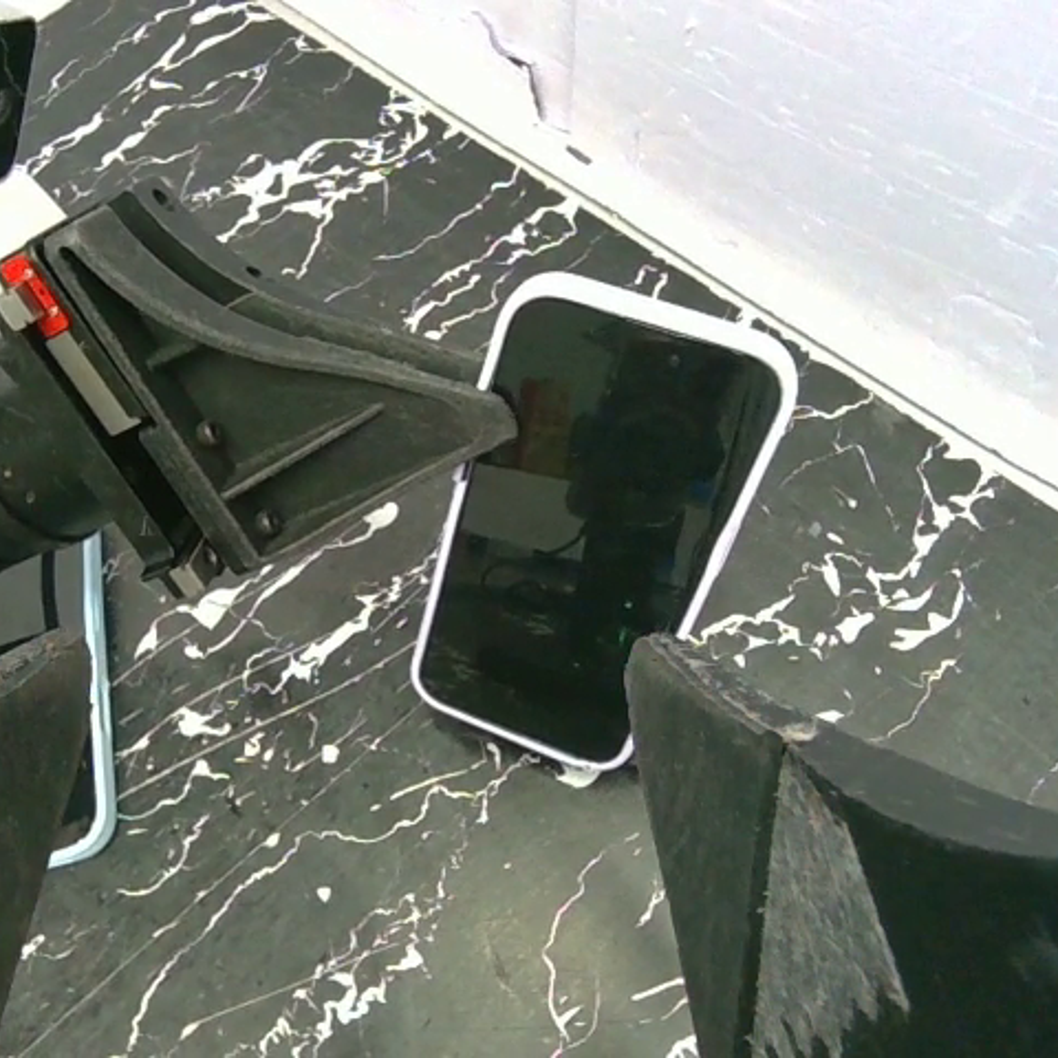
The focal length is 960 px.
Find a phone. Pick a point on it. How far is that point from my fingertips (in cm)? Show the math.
Where the fingertips would meet: pixel (354, 652), depth ≈ 14.9 cm
Phone: pixel (594, 512), depth ≈ 26.0 cm
Forward = object depth - fingertip depth = 26.0 - 14.9 = 11.1 cm
Right of the fingertips ≈ 5.9 cm
Down from the fingertips ≈ -2.5 cm
Straight-line distance = √(forward² + right² + down²) = √(11.1² + 5.9² + (-2.5)²) = 12.8 cm
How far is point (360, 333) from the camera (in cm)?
25.6
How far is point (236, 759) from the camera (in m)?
0.36
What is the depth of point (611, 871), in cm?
31.7
